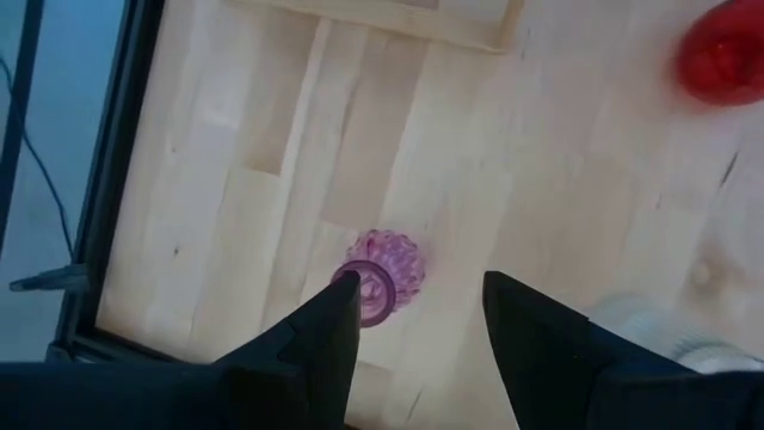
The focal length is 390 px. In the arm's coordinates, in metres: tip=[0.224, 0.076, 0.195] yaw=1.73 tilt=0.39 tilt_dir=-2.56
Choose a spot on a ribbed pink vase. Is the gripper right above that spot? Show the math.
Ribbed pink vase: pixel (386, 258)
Where the gripper would land: (442, 242)
Offset right in the picture ≈ -0.037 m
Offset up in the picture ≈ -0.007 m
Picture right, in the arm's axes = (cos(yaw), sin(yaw)) = (cos(1.73), sin(1.73)) = (-0.159, 0.987)
Picture up, in the arm's axes = (-sin(yaw), cos(yaw)) = (-0.987, -0.159)
Move = offset right × picture right + offset up × picture up = -0.037 × (-0.159, 0.987) + (-0.007) × (-0.987, -0.159) = (0.013, -0.035) m
Goal = tip + move = (0.224, 0.076) + (0.013, -0.035) = (0.237, 0.041) m
Distance to move = √(0.013² + (-0.035)²) = 0.037 m
Lined up (within 0.02 m)? 0.037 ≥ 0.02, so no
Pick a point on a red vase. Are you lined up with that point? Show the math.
Red vase: pixel (720, 59)
Where the gripper would land: (442, 242)
Offset right in the picture ≈ 0.182 m
Offset up in the picture ≈ 0.123 m
Picture right, in the arm's axes = (cos(yaw), sin(yaw)) = (cos(1.73), sin(1.73)) = (-0.159, 0.987)
Picture up, in the arm's axes = (-sin(yaw), cos(yaw)) = (-0.987, -0.159)
Move = offset right × picture right + offset up × picture up = 0.182 × (-0.159, 0.987) + 0.123 × (-0.987, -0.159) = (-0.150, 0.160) m
Goal = tip + move = (0.224, 0.076) + (-0.150, 0.160) = (0.074, 0.236) m
Distance to move = √((-0.150)² + 0.160²) = 0.219 m
Lined up (within 0.02 m)? 0.219 ≥ 0.02, so no
